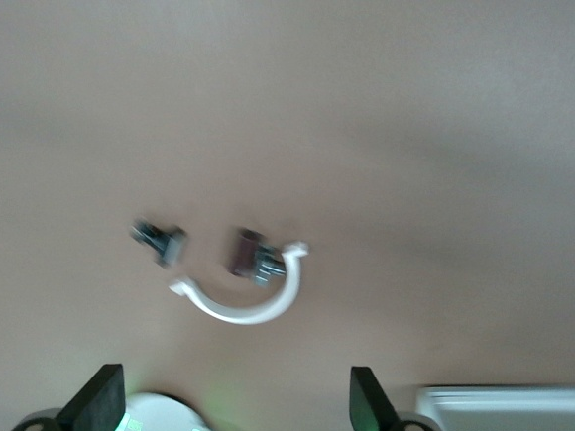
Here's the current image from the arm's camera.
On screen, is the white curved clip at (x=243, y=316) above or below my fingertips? Above
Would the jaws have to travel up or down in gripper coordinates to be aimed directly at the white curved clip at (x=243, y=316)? down
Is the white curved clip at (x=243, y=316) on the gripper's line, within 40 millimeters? No
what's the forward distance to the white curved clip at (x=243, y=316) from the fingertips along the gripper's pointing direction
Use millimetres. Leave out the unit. 398
